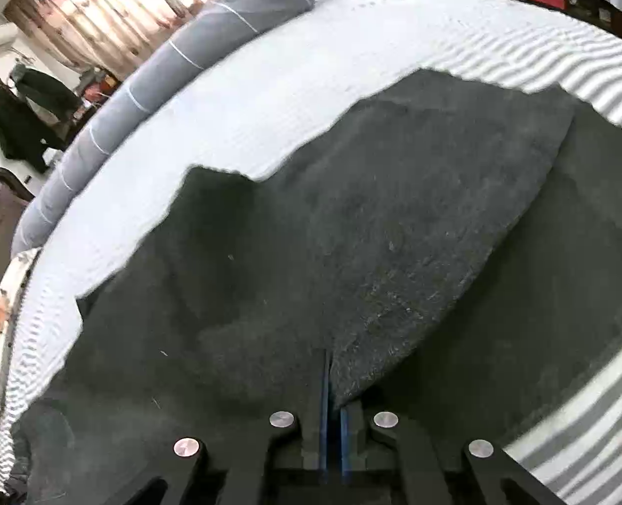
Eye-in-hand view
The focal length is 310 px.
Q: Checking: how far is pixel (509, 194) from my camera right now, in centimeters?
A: About 13.0 cm.
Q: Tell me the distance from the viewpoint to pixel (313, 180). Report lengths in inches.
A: About 8.1 in.
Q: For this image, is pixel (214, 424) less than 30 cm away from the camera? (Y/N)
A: Y.
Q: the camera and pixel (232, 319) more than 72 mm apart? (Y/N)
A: Y.
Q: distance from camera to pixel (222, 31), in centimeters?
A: About 69.5 cm.
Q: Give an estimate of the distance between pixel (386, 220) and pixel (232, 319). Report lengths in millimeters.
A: About 101 mm.
